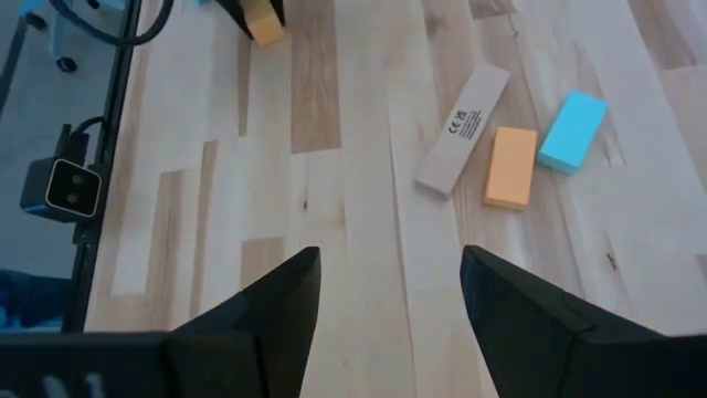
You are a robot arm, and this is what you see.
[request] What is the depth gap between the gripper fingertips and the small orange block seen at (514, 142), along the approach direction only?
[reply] 17.9 cm
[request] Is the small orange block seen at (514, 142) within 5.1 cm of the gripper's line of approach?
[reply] nope
